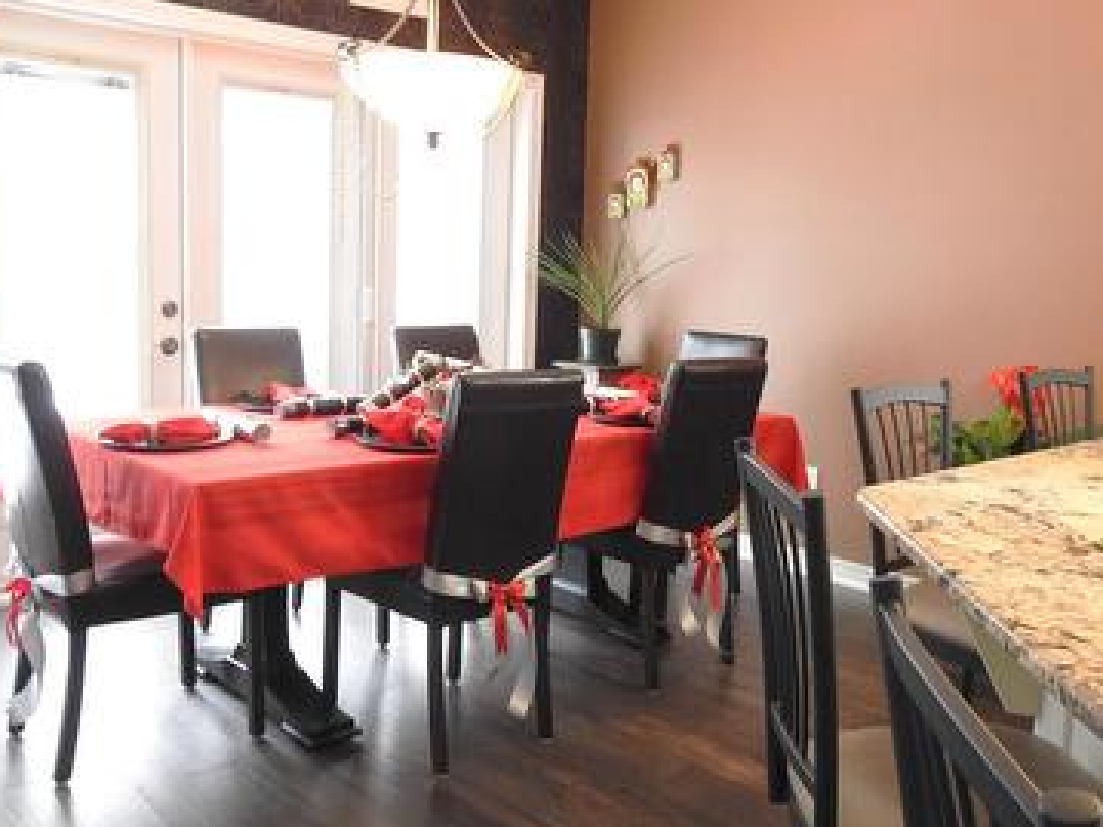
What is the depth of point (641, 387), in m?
3.616
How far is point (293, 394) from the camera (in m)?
3.391
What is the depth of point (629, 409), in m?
3.289
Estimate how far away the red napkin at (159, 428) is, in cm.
263.9
